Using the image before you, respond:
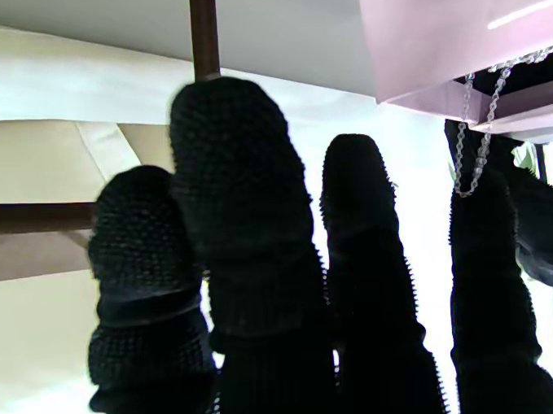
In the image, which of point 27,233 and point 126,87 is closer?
point 27,233

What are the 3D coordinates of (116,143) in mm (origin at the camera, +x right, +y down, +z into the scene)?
(-142, -59, 441)

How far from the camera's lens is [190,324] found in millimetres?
87

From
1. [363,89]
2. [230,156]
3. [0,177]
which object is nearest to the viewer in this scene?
[230,156]

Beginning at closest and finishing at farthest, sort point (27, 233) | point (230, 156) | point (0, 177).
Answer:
point (230, 156) < point (27, 233) < point (0, 177)

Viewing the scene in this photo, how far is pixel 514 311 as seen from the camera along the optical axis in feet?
0.323

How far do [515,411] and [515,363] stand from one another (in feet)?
0.035

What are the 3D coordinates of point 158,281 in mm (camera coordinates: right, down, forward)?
(-19, 12, 78)

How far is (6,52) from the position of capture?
386 millimetres

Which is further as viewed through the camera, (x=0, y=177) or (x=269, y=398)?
(x=0, y=177)

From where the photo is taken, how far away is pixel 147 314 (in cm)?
8.4

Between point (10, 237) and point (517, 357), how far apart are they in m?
0.194

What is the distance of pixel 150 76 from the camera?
0.464 metres

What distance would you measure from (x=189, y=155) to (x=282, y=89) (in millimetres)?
488

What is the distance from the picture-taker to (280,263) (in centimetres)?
6.8

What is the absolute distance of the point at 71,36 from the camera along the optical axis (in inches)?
15.10

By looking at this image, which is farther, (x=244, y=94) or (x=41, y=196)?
(x=41, y=196)

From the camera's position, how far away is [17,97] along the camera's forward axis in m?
0.398

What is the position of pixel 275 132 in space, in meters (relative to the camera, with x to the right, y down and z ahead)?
(0.000, -0.011, 0.067)

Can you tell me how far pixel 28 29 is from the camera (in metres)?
0.371

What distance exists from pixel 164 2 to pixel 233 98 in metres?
0.300

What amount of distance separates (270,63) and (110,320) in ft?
1.350

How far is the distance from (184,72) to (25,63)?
13.4cm
